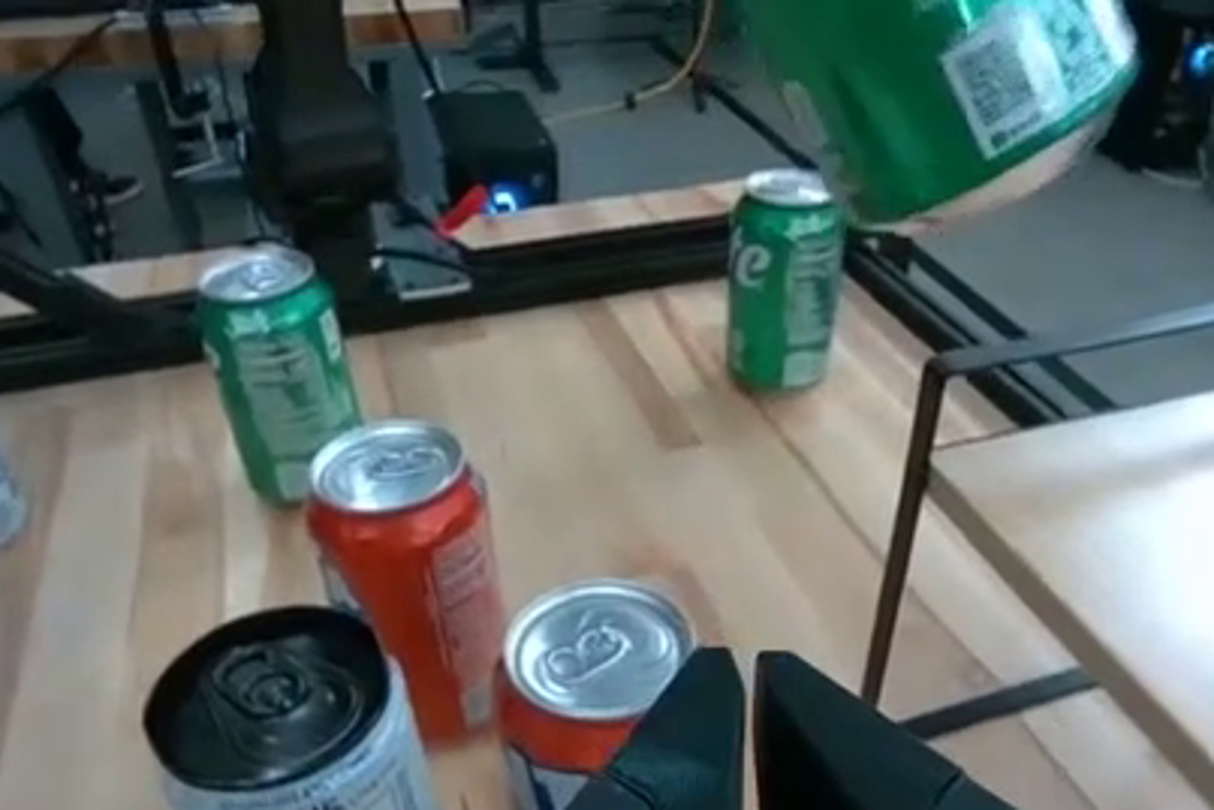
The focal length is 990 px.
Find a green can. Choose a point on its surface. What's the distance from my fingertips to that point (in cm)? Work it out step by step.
Where the fingertips would meet: at (768, 702), depth ≈ 10.9 cm
Green can: at (266, 311), depth ≈ 45.9 cm
Forward = object depth − fingertip depth = 45.9 − 10.9 = 35.0 cm
Right of the fingertips ≈ -20.1 cm
Down from the fingertips ≈ -12.3 cm
Distance = √(forward² + right² + down²) = √(35.0² + (-20.1)² + (-12.3)²) = 42.2 cm
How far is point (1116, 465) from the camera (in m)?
0.306
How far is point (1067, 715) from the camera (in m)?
0.417
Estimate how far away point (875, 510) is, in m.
0.525
